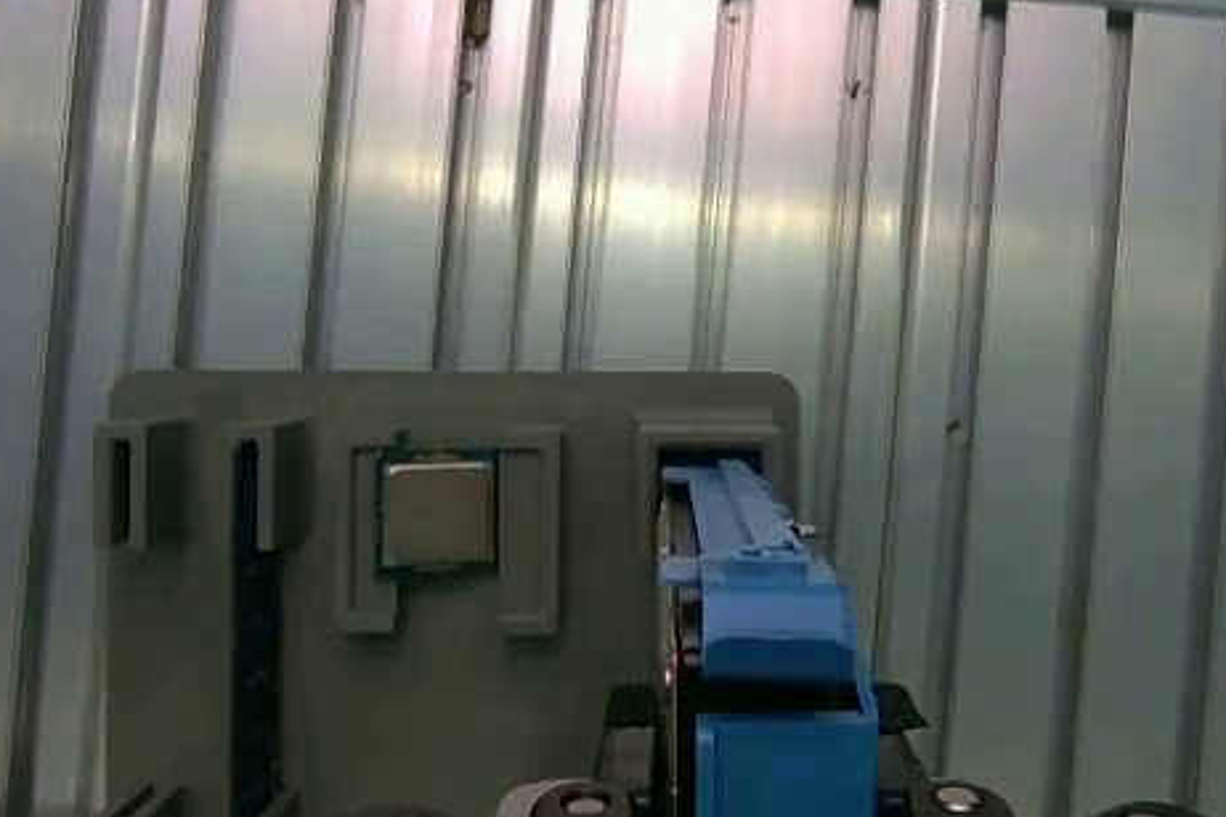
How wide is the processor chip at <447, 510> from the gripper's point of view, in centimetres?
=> 3.1 centimetres
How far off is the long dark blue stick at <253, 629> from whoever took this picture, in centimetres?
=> 29.7 centimetres
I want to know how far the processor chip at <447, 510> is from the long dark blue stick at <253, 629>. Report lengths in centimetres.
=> 6.3 centimetres
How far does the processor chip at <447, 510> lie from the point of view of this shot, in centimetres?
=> 30.6 centimetres
